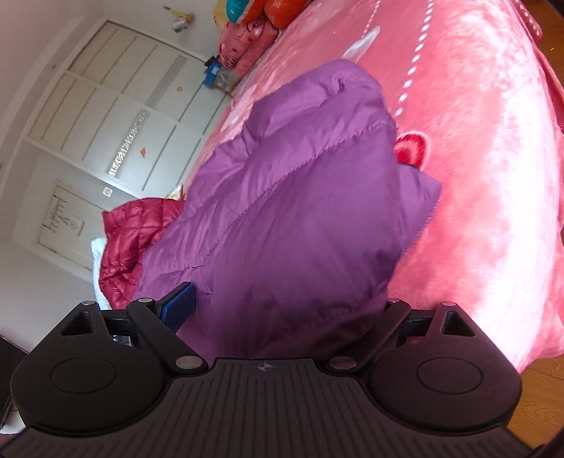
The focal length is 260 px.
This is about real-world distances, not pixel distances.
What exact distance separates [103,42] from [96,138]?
1.156m

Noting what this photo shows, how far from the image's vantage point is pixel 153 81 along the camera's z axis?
2.153 meters

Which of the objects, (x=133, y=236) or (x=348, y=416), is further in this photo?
(x=133, y=236)

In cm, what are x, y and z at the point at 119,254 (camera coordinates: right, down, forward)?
(-46.2, 6.8, 65.1)

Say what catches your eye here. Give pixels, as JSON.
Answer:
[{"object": "pink plush blanket", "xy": [494, 175]}]

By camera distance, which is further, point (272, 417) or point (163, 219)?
point (163, 219)

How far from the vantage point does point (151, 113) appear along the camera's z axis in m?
2.237

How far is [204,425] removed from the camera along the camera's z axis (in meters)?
0.040

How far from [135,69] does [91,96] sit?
0.541 m

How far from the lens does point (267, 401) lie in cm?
4.9

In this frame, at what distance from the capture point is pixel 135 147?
225.2 centimetres

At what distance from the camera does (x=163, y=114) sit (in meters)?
2.286

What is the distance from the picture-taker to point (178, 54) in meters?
2.178

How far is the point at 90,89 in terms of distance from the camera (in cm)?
188.5

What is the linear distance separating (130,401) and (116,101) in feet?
9.688

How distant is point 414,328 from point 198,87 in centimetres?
289.5

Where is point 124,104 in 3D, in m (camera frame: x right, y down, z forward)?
(-1.594, -1.305, 2.097)

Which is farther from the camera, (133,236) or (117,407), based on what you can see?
(133,236)
